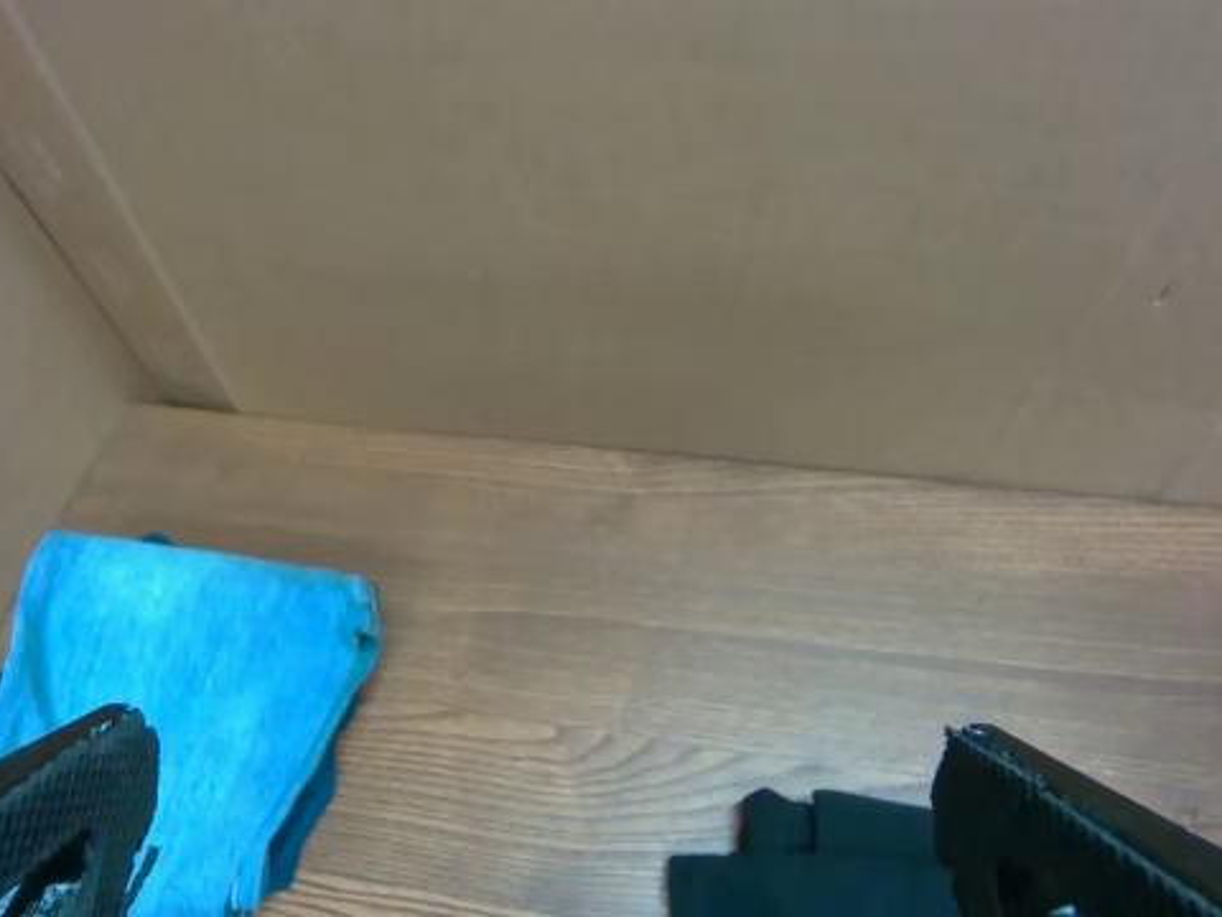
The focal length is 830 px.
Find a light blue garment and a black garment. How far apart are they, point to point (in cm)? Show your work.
Light blue garment: at (212, 638), depth: about 56.1 cm
Black garment: at (836, 852), depth: about 53.9 cm
Offset across the image: about 43.9 cm
Depth offset = 56.1 - 53.9 = 2.2 cm
Straight-line distance = sqrt(offset across the image^2 + depth offset^2) = sqrt(43.9^2 + 2.2^2) = 44.0 cm
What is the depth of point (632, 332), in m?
0.629
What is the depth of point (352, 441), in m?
0.778
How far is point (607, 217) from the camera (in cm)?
54.4
